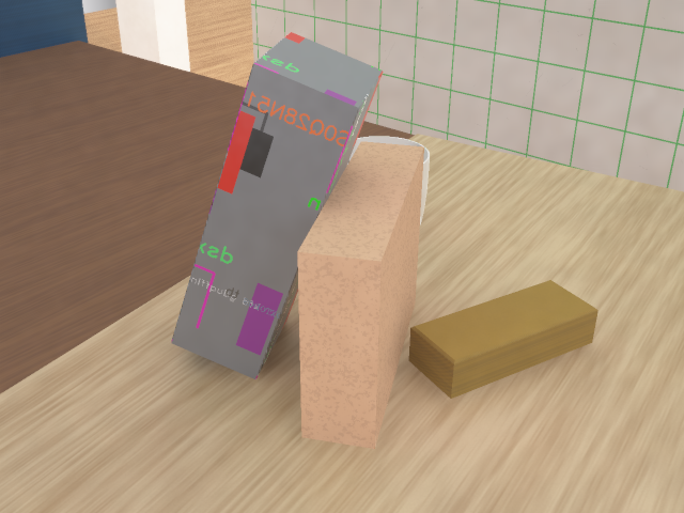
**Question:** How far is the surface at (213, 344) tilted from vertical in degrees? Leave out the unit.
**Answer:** 0

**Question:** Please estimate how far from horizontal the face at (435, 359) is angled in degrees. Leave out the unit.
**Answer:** 90

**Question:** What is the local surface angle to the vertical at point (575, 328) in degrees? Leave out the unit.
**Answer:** 0

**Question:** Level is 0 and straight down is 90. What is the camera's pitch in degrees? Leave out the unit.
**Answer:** 29

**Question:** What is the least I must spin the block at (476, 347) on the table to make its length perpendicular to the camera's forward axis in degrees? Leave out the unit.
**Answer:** 31

